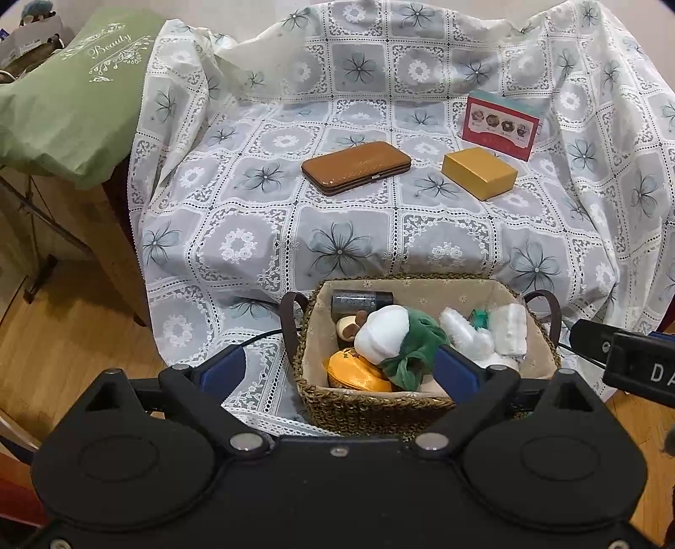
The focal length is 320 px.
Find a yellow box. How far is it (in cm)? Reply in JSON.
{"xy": [479, 172], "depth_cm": 39.5}
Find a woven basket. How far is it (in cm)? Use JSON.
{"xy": [371, 412], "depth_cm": 21.8}
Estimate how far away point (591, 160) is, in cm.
40.0
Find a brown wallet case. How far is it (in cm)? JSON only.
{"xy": [357, 167], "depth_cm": 41.9}
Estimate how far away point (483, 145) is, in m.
0.523
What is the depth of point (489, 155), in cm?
43.1
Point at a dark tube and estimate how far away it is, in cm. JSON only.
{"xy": [359, 301], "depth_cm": 35.3}
